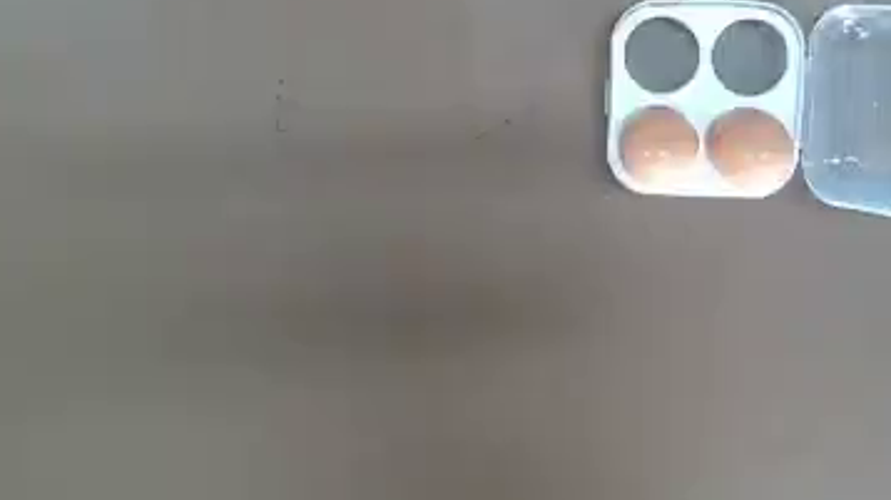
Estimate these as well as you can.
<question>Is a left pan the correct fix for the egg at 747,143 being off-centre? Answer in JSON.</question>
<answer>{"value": "no"}</answer>
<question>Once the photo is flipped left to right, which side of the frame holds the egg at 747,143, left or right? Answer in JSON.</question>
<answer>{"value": "left"}</answer>
